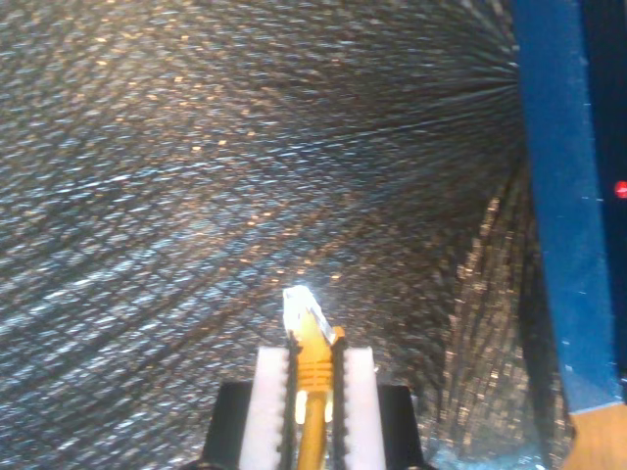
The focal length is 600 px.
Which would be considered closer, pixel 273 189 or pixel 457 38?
pixel 273 189

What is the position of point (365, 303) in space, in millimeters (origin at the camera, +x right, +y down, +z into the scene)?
(24, 38, 318)

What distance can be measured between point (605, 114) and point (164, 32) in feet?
0.919

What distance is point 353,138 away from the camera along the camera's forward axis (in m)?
0.321

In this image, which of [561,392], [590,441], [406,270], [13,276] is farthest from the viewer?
[590,441]

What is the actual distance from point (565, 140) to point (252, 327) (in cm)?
24.6

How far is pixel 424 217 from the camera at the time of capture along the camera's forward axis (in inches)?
13.03

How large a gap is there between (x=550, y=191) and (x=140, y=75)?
26.5 cm

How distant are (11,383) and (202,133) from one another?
5.78 inches

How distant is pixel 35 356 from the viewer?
278 mm

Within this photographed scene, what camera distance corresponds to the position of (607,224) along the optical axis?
39.9cm

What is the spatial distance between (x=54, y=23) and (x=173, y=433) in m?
0.204

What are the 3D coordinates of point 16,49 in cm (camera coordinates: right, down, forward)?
(-14.2, -8.5, 28.0)

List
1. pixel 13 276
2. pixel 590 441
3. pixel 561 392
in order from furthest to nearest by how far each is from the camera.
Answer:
pixel 590 441 > pixel 561 392 > pixel 13 276

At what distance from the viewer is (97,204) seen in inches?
11.36

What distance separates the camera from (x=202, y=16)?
11.85 inches

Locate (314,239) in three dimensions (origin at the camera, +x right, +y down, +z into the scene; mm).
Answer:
(-3, 4, 315)

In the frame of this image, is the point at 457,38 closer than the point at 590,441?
Yes

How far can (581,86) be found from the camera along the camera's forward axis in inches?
15.89

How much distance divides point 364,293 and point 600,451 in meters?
0.218

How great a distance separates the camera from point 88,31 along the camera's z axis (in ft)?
0.944

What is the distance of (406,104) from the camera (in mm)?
330
